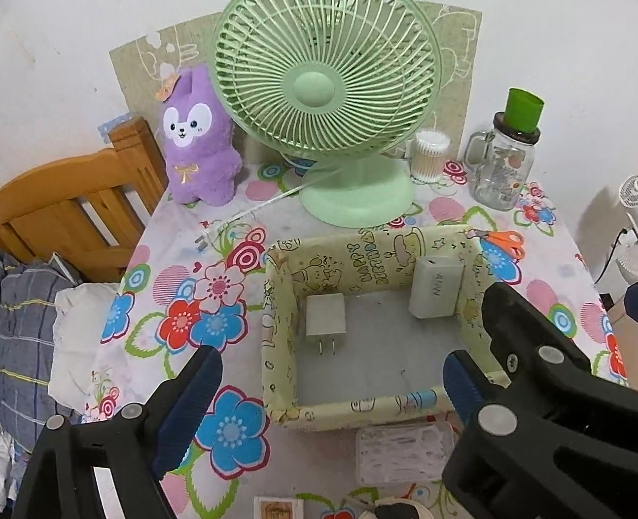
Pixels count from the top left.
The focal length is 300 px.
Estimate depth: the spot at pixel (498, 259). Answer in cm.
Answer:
About 35.6 centimetres
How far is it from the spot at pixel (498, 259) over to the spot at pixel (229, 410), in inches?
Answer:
About 14.8 inches
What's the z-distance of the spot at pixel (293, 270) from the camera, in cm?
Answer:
About 29.5 centimetres
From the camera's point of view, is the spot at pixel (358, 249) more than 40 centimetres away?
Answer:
No
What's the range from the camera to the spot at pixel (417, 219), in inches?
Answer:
About 16.2 inches
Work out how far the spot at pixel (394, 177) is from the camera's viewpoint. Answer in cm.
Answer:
About 43.8 centimetres
